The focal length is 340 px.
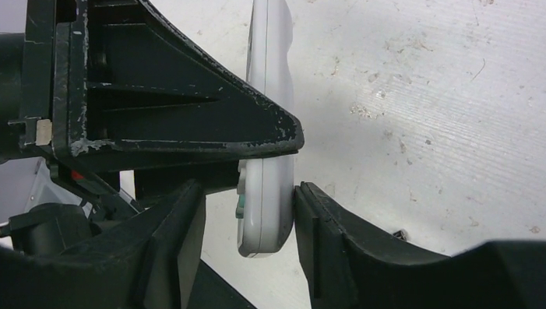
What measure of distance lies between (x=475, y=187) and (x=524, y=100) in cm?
7.5

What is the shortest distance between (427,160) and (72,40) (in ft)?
0.89

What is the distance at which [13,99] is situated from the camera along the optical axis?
0.13 metres

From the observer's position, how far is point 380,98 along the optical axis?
313 mm

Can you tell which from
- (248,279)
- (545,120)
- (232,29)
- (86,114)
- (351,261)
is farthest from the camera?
(232,29)

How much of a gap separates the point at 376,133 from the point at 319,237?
0.23 metres

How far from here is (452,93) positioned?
285 millimetres

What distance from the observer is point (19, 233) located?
12.36 inches

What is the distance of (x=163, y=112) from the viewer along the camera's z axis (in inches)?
4.88

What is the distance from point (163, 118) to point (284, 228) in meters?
0.06

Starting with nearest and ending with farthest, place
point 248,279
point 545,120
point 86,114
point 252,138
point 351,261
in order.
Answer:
point 351,261 < point 86,114 < point 252,138 < point 545,120 < point 248,279

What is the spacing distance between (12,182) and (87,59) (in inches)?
24.30

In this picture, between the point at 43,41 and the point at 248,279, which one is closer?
the point at 43,41

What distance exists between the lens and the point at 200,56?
0.431 feet

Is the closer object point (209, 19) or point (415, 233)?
point (415, 233)

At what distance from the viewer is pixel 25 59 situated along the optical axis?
117 millimetres

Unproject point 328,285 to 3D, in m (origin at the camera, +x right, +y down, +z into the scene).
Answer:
(0.014, 0.035, 0.091)

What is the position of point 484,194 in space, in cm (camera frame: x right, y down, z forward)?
(16.2, 3.1, 26.8)

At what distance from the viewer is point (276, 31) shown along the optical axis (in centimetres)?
15.7

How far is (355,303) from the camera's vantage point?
0.224ft

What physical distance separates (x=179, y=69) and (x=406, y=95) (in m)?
0.23

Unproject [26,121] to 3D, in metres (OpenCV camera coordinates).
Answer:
(-0.081, -0.011, 0.106)

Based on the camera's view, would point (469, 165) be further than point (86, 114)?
Yes
